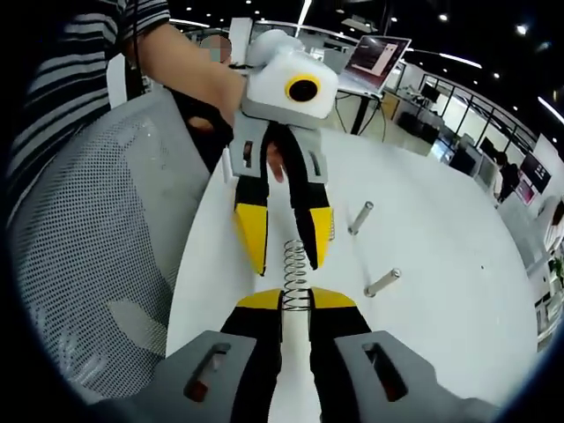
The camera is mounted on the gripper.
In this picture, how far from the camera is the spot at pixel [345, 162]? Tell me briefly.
Maybe 40.2 centimetres.
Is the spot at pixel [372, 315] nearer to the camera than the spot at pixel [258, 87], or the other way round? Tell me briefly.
Looks like the spot at pixel [258, 87].
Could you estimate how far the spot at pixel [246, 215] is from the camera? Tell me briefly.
12.3 centimetres, roughly.
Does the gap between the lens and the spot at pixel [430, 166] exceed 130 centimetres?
no
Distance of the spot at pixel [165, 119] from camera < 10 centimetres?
no
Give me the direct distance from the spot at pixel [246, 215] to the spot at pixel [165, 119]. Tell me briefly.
About 20.3 centimetres apart.
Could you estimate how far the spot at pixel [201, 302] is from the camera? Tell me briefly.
I'd estimate 16.1 centimetres.
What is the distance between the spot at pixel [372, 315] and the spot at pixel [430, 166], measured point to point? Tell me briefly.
Around 62.7 centimetres.
